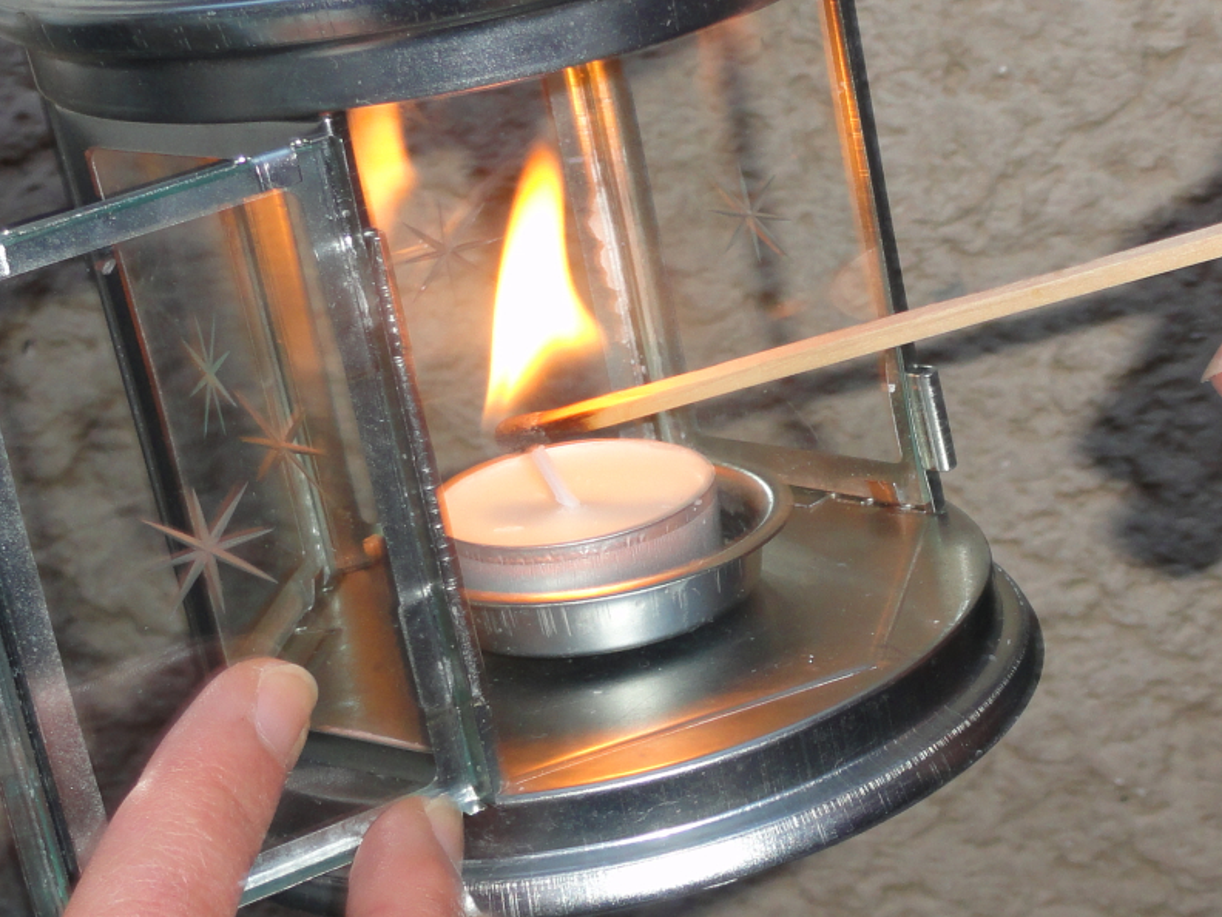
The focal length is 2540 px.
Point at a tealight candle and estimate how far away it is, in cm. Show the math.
Pixel: (580, 516)
Endpoints: (449, 531), (713, 499)
Apparent size = √((713 − 449)² + (531 − 499)²) = 266 px
Physical size ≈ 3.7 cm
Distance = focal length × physical size / apparent size = 2540 × 3.7 / 266 = 35.3 cm
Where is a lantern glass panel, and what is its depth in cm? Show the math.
Pixel: (244, 499)
Endpoints: (175, 158), (313, 831)
Apparent size = √((313 − 175)² + (831 − 158)²) = 687 px
Physical size ≈ 9.1 cm
Distance = focal length × physical size / apparent size = 2540 × 9.1 / 687 = 33.6 cm
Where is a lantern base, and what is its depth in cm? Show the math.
Pixel: (747, 717)
Endpoints: (297, 902), (1014, 590)
Apparent size = √((1014 − 297)² + (902 − 590)²) = 782 px
Physical size ≈ 10.2 cm
Distance = focal length × physical size / apparent size = 2540 × 10.2 / 782 = 33.1 cm
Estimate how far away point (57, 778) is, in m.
0.292
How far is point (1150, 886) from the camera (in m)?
0.541
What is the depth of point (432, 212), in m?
0.348
